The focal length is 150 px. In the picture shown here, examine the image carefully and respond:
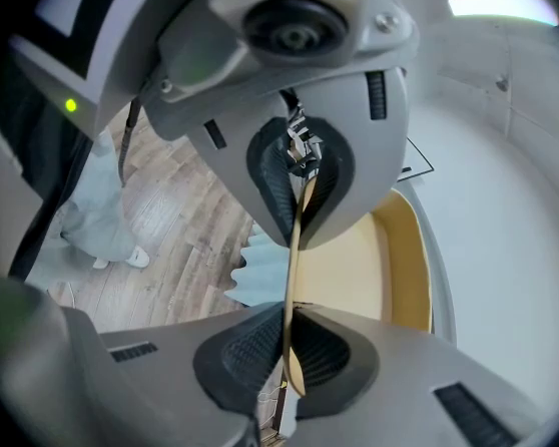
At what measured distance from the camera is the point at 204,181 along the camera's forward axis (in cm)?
119.2

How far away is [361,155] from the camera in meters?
0.075

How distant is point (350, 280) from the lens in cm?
14.2

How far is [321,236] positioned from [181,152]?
4.831ft

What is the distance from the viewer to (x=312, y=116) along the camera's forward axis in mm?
69

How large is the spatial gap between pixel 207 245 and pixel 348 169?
116.1 centimetres

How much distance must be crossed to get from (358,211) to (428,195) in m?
1.571

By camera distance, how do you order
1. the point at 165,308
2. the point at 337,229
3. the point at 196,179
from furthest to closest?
1. the point at 196,179
2. the point at 165,308
3. the point at 337,229

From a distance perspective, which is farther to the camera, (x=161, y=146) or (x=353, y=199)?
(x=161, y=146)

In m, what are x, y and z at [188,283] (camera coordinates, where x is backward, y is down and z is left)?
(-0.922, 0.404, 0.626)

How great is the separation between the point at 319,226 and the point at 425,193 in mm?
1598

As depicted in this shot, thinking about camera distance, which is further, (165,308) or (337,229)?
(165,308)

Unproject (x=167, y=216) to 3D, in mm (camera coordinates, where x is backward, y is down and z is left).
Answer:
(-961, -50, 801)

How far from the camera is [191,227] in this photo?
1045mm

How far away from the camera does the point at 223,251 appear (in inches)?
44.53

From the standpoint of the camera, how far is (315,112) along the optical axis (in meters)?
0.068

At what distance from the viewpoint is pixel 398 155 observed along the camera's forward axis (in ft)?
0.227
